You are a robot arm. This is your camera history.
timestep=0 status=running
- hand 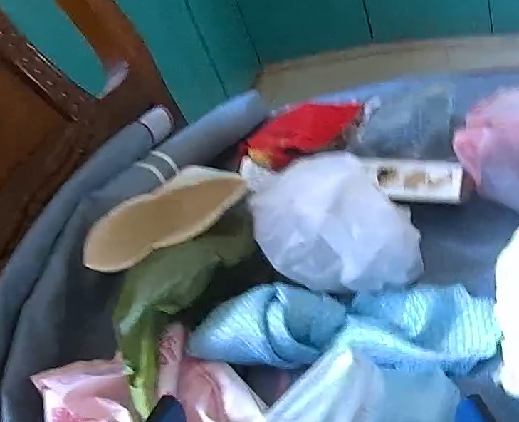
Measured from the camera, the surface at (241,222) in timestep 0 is 237 millimeters away.
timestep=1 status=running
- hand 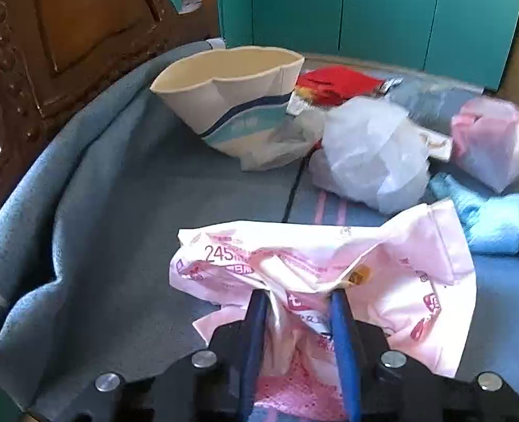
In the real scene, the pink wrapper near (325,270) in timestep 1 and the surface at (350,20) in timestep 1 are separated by 1487 millimeters, point to point.
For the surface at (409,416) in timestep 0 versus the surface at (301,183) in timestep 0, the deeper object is the surface at (301,183) in timestep 0.
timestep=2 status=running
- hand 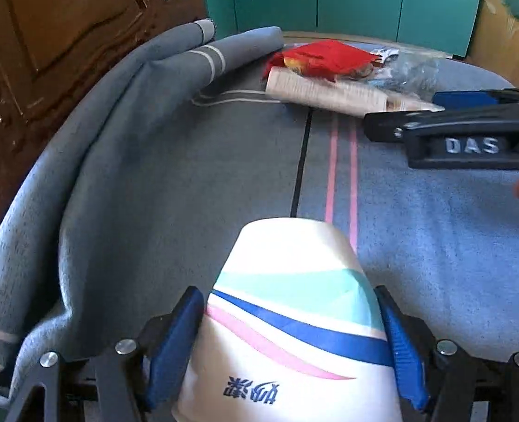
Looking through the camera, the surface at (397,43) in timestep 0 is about 1453 millimeters away.
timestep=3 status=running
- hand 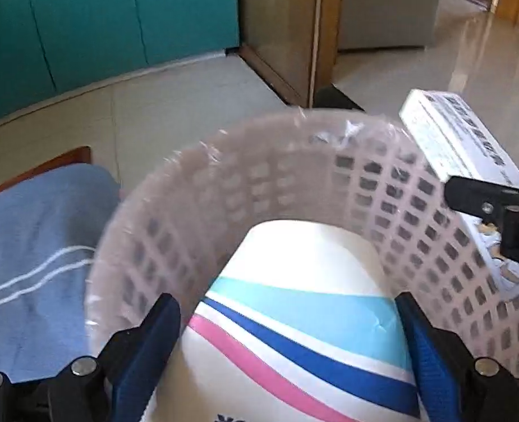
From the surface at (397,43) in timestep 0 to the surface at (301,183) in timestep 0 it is 1441 millimeters.
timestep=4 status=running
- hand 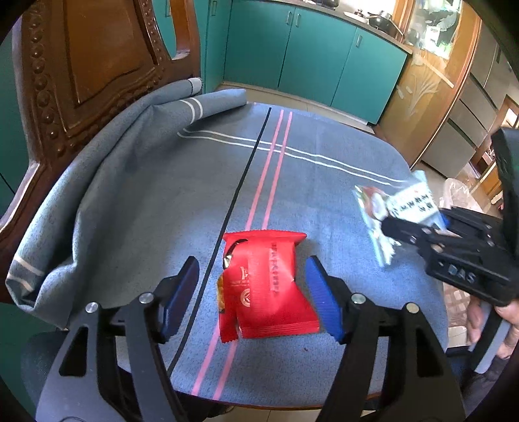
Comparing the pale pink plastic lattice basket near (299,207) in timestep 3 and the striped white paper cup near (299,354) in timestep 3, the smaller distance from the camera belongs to the striped white paper cup.
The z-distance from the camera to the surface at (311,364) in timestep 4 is 109 millimeters.
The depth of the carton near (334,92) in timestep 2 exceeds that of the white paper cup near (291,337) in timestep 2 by 104 millimeters.
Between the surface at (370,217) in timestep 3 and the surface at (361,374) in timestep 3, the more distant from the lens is the surface at (370,217) in timestep 3.
